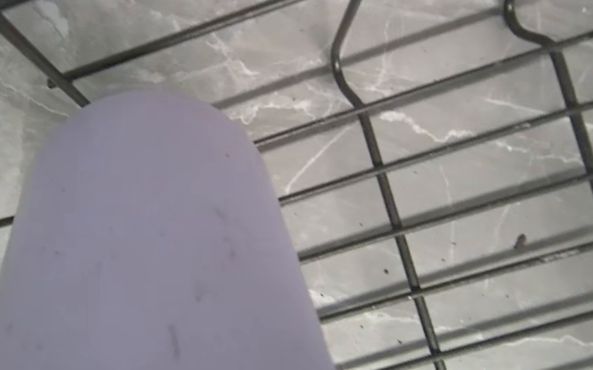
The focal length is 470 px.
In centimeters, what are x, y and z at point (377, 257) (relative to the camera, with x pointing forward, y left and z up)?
(24.1, -3.4, -3.1)

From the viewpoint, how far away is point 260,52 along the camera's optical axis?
0.23m

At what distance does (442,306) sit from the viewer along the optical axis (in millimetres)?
246

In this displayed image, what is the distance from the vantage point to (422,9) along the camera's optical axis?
244 mm

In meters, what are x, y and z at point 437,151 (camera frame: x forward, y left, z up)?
(0.245, -0.060, 0.015)

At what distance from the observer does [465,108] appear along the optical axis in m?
0.25

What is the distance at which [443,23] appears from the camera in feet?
0.81

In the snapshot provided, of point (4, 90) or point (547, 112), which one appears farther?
point (547, 112)

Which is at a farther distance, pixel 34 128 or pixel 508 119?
pixel 508 119

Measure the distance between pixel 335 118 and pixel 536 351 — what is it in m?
0.13

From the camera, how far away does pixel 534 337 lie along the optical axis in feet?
0.83

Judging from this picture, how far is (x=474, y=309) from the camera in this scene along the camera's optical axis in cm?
24.9

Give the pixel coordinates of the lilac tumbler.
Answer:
[157, 290]

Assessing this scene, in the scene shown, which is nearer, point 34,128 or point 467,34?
point 34,128

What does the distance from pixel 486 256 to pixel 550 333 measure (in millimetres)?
42

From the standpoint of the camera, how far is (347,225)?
0.780 ft

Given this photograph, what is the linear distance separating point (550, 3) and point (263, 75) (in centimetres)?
13.3
